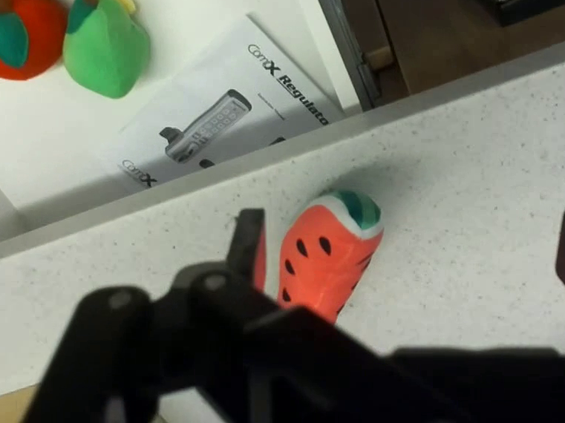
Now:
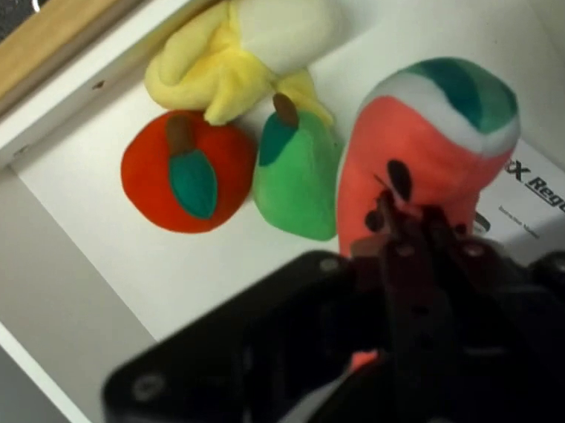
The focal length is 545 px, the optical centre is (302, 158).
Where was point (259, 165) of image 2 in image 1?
[67, 33]
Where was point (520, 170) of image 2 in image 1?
[274, 68]
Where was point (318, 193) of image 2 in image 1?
[111, 61]
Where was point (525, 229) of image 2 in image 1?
[275, 112]
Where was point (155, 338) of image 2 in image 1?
out of view
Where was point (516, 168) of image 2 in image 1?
[270, 66]
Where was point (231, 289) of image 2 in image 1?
[49, 135]
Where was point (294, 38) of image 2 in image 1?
out of view
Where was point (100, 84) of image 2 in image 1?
out of view
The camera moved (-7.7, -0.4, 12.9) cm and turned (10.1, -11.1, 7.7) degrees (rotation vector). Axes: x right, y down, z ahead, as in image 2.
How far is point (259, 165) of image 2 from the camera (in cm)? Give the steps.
In image 1: (67, 33)
Lens distortion: small
Corrected for the turn = (67, 33) rotated by (-10.1, 11.1, -7.7) degrees = (180, 159)
Parallax in x = 180 - 259 = -79 px
Pixels from centre = 180 - 302 = -122 px
Depth = (focal length * move right - pixels from centre * move ahead) / parallax = (545 * (-7.7) - (-122) * 12.9) / (-79) = (-4196.5 - (-1573.8)) / (-79) = -2622.7 / (-79) = 33.2 cm
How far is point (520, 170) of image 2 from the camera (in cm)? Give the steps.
In image 1: (274, 68)
Lens distortion: small
Corrected for the turn = (274, 68) rotated by (-10.1, 11.1, -7.7) degrees = (374, 162)
Parallax in x = 374 - 520 = -146 px
Pixels from centre = 374 - 302 = 72 px
Depth = (focal length * move right - pixels from centre * move ahead) / parallax = (545 * (-7.7) - 72 * 12.9) / (-146) = (-4196.5 - 928.8) / (-146) = -5125.3 / (-146) = 35.1 cm
